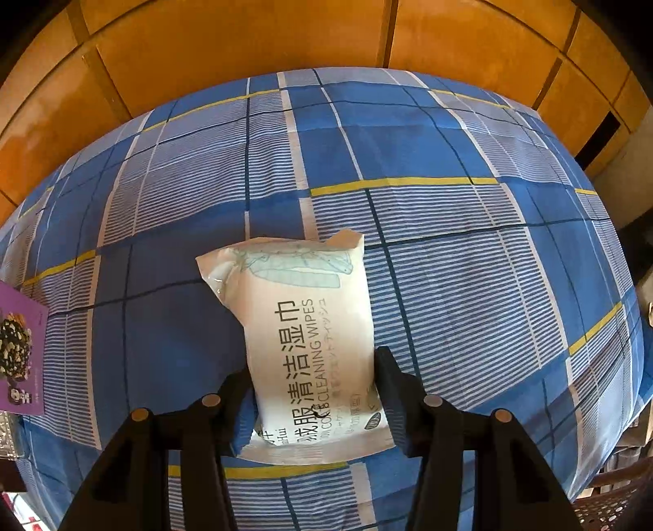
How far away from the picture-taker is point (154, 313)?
12.3 cm

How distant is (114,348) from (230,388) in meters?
0.10

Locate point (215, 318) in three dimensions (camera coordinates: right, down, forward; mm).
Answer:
(-55, 17, 123)

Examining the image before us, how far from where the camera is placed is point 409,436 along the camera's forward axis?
2.37 inches

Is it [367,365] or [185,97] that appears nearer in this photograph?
[367,365]

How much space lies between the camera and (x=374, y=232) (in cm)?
14.0

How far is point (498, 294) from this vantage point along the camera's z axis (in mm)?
127

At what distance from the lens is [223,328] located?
122 mm

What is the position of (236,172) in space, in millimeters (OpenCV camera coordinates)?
(-59, -78, 156)

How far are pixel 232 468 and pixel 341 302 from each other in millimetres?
99

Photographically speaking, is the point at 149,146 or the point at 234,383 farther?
the point at 149,146

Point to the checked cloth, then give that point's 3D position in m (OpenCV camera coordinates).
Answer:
[449, 266], at (0.075, -0.011, 0.133)

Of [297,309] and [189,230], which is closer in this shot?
[297,309]

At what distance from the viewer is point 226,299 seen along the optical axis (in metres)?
0.10

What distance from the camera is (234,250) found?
9.7cm

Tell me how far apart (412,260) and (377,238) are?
24mm

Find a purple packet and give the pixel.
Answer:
(20, 351)

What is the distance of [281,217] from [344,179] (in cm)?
4.9

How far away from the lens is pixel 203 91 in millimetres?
207
